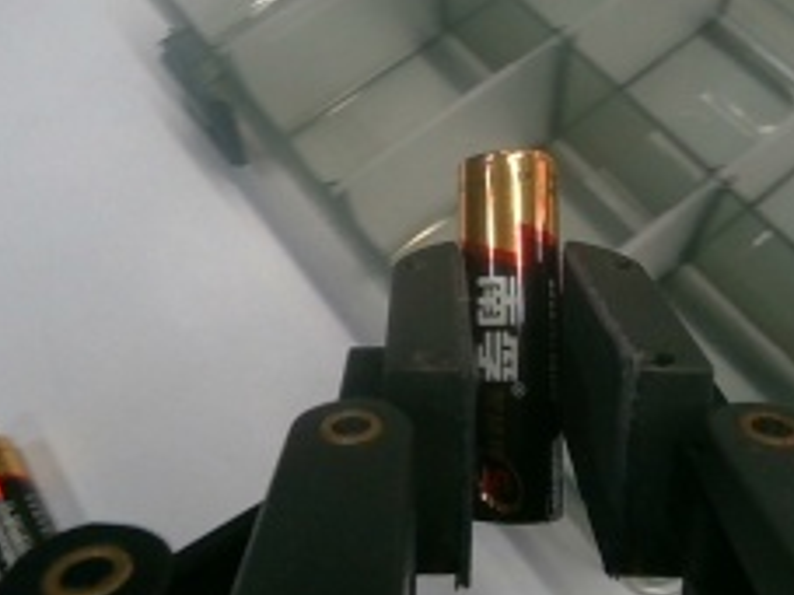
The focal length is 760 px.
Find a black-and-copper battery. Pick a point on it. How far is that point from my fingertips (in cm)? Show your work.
Where the fingertips would meet: pixel (499, 320), depth ~ 11.2 cm
Black-and-copper battery: pixel (508, 201), depth ~ 9.1 cm
Forward = object depth - fingertip depth = 9.1 - 11.2 = -2.1 cm
Right of the fingertips ~ -0.1 cm
Down from the fingertips ~ -1.5 cm
Total distance = sqrt(forward**2 + right**2 + down**2) = sqrt((-2.1)**2 + (-0.1)**2 + (-1.5)**2) = 2.6 cm
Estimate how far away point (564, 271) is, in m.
0.09
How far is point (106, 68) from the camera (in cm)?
23.4
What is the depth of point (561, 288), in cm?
9.4
